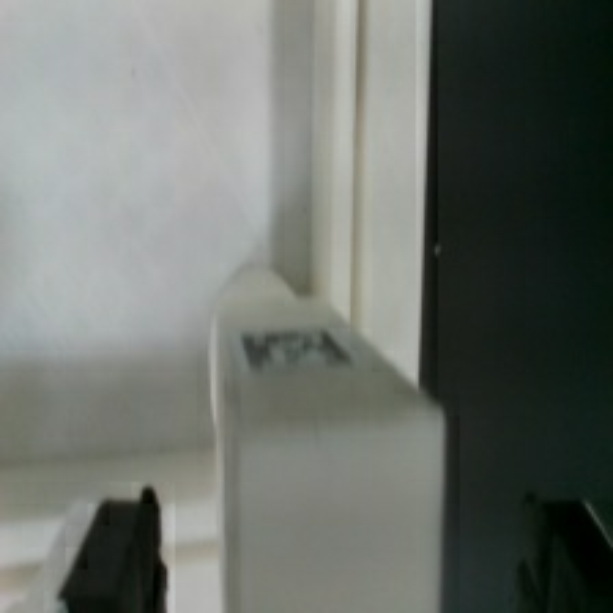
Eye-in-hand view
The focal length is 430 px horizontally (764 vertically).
Query: Estimate the distance from the camera to pixel (184, 190). Give it in centimetres.
Result: 14.0cm
Query: Estimate the distance from the camera to pixel (124, 420). Give it in centimetres.
Result: 14.2cm
Query: Estimate the distance from the camera to pixel (548, 80). Give it in centimetres.
Result: 17.3cm
Query: Estimate the distance from the camera to pixel (461, 337). Give it in centimetres.
Result: 17.4cm
Query: Estimate the distance from the camera to pixel (584, 272). Give it in centimetres.
Result: 18.6cm
Query: Estimate the distance from the camera to pixel (173, 491). Give it in centimetres.
Result: 13.1cm
Query: Tell me how far into the scene pixel (6, 184) sits, measured from the camera. Give it in centimetres.
Result: 12.8cm
